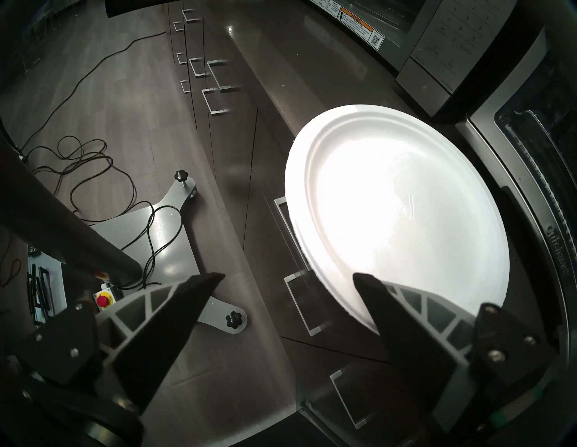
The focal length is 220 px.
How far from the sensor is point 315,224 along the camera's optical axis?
16.2cm

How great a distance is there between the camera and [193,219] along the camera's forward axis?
102.6 cm

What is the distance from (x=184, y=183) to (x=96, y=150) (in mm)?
660

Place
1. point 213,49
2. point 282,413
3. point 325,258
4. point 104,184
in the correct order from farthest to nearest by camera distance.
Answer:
point 104,184 → point 282,413 → point 213,49 → point 325,258

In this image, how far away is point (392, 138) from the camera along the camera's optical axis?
24.5cm

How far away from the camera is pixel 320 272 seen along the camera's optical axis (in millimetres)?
143

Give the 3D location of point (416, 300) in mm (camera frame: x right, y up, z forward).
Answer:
(50, -31, 78)

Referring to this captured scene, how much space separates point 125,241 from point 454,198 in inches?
42.19

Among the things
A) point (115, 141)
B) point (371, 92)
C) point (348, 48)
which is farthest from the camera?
point (115, 141)

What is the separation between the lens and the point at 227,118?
0.478 m

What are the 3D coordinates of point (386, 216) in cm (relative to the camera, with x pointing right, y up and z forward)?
(9.3, 0.2, 19.8)

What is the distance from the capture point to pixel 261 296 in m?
0.863

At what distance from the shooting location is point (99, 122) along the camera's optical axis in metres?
1.170

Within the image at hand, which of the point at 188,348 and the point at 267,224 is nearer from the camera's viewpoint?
the point at 267,224

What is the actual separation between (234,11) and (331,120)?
1.154 feet

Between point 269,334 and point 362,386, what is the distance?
671mm

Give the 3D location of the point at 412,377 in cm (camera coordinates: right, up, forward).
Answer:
(4.5, -5.6, 6.6)

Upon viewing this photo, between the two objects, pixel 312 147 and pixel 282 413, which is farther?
pixel 282 413

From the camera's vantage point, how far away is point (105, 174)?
1038mm

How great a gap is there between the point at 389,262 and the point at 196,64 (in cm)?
78.7

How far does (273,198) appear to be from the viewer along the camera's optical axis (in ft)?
1.207

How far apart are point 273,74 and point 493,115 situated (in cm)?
27.0
